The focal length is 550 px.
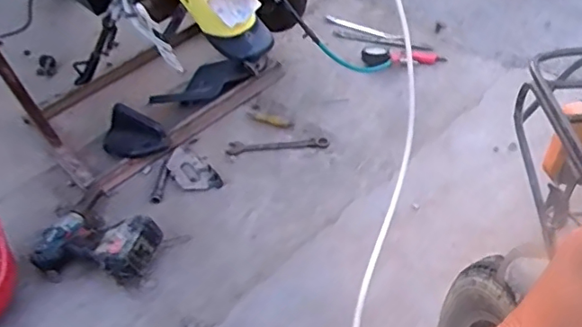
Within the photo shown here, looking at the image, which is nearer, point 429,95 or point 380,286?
point 380,286

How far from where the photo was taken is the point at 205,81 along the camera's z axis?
1.578m

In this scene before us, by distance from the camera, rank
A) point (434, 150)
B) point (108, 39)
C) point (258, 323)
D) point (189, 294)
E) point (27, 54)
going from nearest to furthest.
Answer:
point (258, 323) → point (189, 294) → point (434, 150) → point (108, 39) → point (27, 54)

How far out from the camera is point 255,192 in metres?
1.277

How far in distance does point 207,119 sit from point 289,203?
36.3 centimetres

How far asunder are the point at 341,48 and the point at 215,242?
0.707 meters

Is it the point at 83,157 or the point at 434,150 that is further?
the point at 83,157

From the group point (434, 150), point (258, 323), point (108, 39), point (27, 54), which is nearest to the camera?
point (258, 323)

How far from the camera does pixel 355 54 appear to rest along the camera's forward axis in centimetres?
156.8

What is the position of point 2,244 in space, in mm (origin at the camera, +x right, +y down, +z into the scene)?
(-529, 155, 1118)

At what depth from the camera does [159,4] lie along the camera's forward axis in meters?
1.184

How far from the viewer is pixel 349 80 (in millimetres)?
1513

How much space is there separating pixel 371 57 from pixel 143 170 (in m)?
0.655

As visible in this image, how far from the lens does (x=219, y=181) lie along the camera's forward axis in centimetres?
131.9

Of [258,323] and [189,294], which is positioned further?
[189,294]

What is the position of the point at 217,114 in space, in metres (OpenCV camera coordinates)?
(-0.181, -0.122, 1.472)

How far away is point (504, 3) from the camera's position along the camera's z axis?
5.436ft

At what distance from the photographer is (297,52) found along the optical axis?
1.616 metres

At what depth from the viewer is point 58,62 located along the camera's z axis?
1.710 metres

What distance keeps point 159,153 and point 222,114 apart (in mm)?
191

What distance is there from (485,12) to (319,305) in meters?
1.075

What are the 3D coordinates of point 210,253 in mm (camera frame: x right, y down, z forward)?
(-163, 191, 1189)

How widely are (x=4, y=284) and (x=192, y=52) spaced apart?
85.3cm
